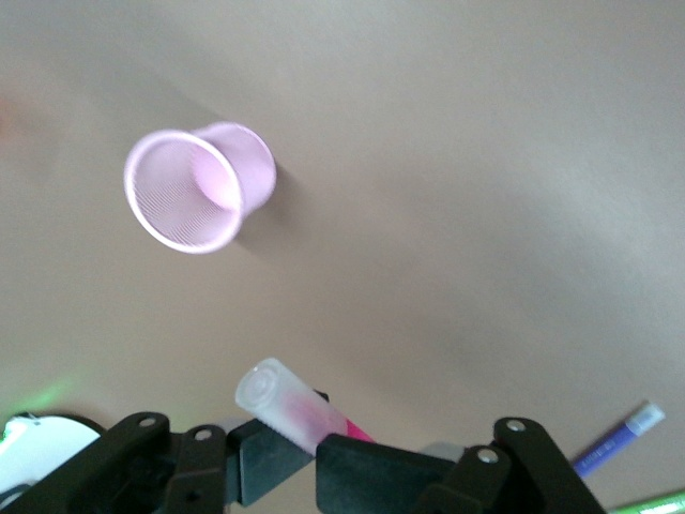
Q1. If the pink cup gets towed away from the middle of the image, which side goes last, right or left?
A1. right

Q2. Which side of the image is free of the pink cup, right or left?
A2. right

